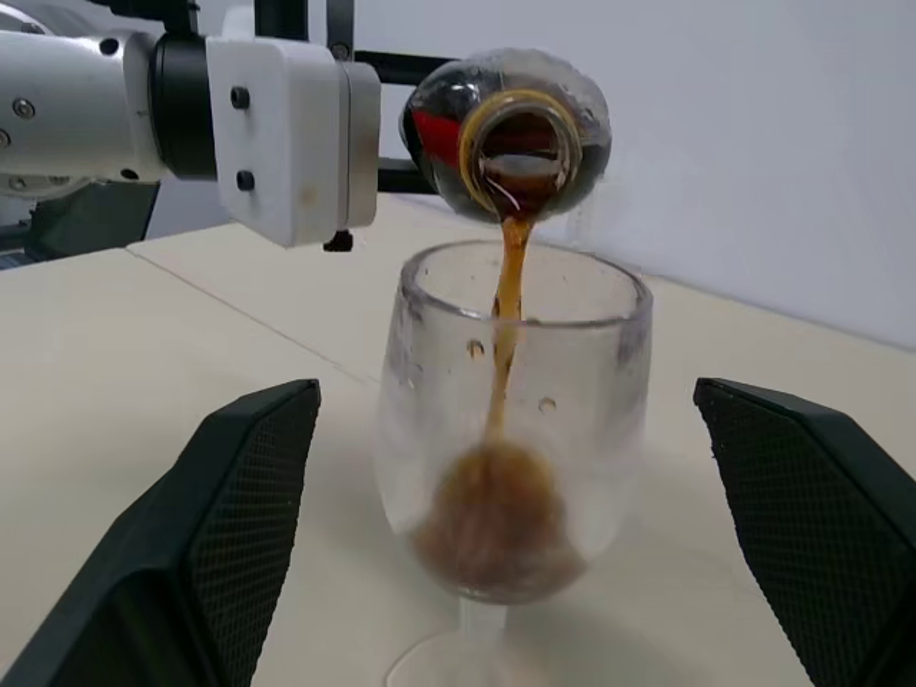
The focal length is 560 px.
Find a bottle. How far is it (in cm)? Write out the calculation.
Pixel: (494, 113)
Endpoints: (503, 49), (508, 212)
Size in the image = sqrt((508 - 503)**2 + (212 - 49)**2) = 163 px
Actual size ~ 4.1 cm
Distance from the camera = focal length * actual size / size in the image = 560 * 4.1 / 163 = 14.1 cm
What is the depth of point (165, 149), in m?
0.181
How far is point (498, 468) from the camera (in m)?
0.155
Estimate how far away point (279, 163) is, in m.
0.135
